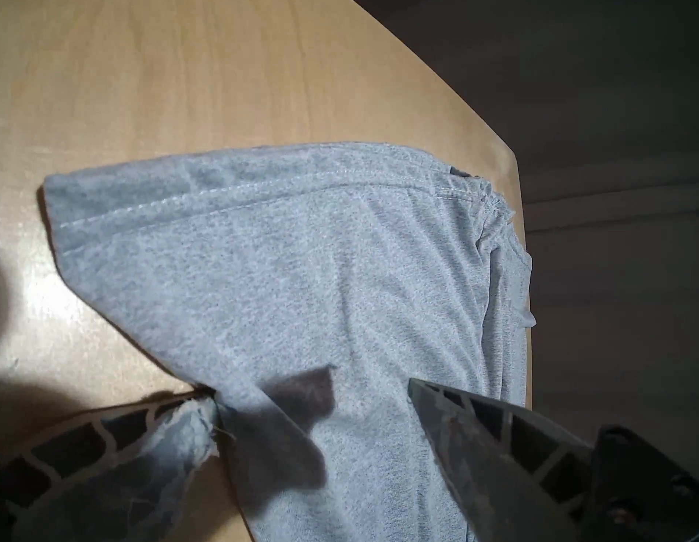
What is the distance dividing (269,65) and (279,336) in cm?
10.6

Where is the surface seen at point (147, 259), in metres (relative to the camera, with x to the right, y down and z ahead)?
(-0.054, -0.003, 0.089)

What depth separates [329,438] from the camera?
0.460 feet

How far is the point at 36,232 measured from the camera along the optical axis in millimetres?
70

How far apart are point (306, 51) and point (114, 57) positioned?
0.091 metres

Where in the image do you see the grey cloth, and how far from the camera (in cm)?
[296,270], 13.6 cm

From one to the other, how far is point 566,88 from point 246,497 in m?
1.113

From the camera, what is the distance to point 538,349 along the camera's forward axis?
96.5cm

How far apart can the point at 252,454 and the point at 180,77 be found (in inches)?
4.87

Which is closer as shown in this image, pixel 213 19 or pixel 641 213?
pixel 213 19

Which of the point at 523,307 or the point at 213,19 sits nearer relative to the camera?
the point at 213,19

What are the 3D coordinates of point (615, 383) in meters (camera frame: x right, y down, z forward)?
(0.673, 0.274, 0.853)

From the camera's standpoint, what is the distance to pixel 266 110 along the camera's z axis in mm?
133

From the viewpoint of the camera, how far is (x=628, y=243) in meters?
0.831

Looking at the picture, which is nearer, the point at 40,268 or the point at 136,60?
the point at 40,268

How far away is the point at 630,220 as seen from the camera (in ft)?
2.706

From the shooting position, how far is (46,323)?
0.070 metres

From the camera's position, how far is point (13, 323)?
0.064m
